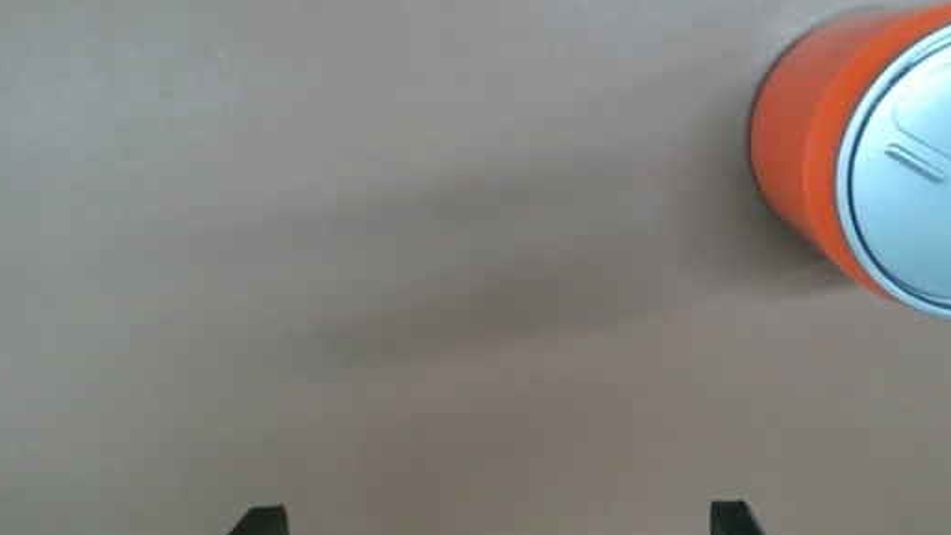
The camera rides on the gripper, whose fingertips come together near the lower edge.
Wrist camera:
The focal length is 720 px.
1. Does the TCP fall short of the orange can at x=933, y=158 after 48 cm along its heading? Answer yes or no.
no
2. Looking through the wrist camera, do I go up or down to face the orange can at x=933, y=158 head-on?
up
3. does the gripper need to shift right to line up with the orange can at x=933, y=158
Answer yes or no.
yes
